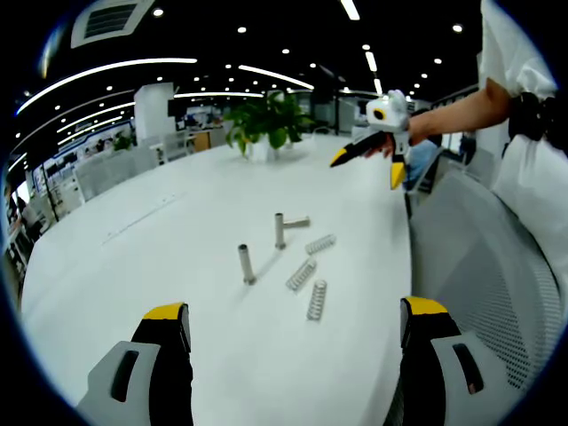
Question: how far away is the surface at (x=445, y=231) from the camera in this shot
Reply in plain English.
Answer: The depth is 23.9 cm.

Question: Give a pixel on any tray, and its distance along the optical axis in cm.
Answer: I can't find the tray in this picture.

Question: How far do you reckon the surface at (x=216, y=224) is from the surface at (x=188, y=204)? Reply in plain English.
Answer: 14.4 cm

